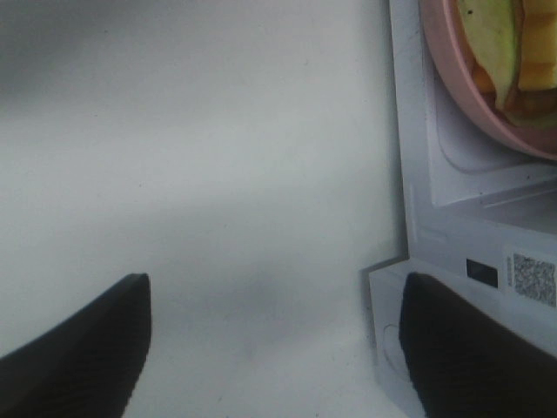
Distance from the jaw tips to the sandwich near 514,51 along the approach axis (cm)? ~15.6 cm
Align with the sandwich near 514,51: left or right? Right
